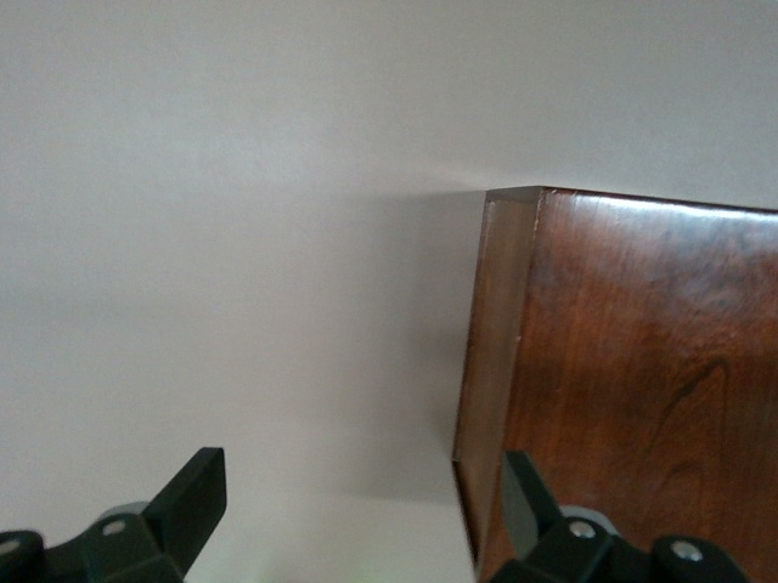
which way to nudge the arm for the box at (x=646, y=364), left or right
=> right
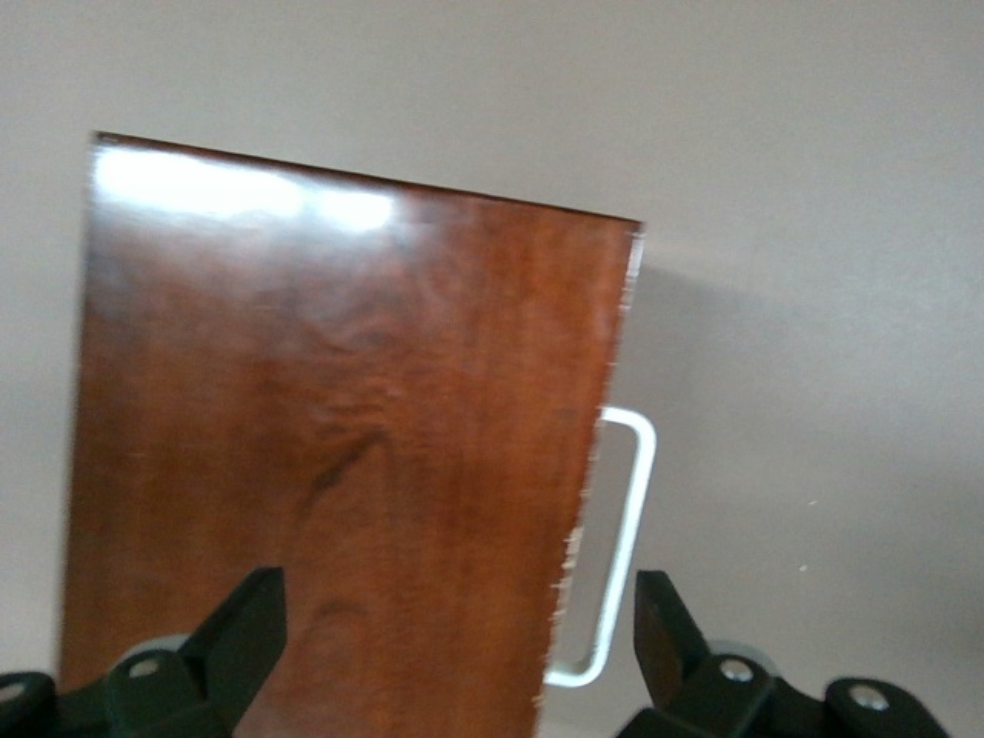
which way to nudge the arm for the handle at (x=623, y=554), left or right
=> right
